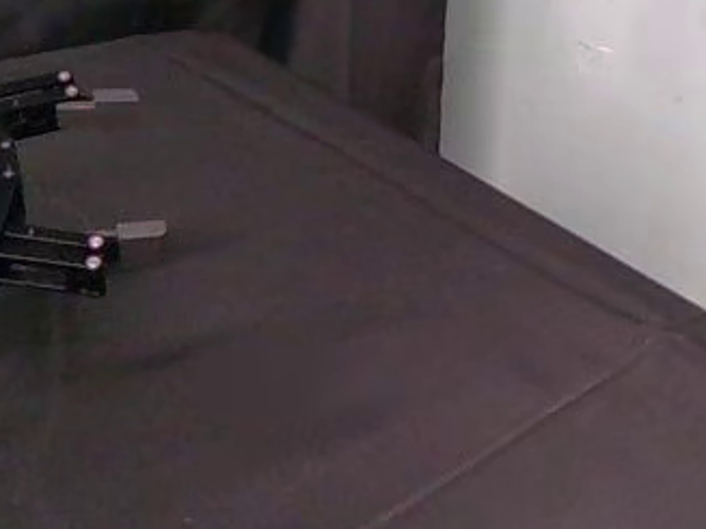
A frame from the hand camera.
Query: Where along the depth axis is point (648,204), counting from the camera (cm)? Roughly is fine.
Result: 82 centimetres
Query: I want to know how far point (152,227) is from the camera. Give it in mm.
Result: 354 millimetres
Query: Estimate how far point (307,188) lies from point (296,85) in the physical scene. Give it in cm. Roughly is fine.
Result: 18 centimetres
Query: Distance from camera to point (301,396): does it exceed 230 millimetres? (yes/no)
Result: yes
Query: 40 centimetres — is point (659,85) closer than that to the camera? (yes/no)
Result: no
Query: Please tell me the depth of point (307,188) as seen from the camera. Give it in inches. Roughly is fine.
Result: 23 inches
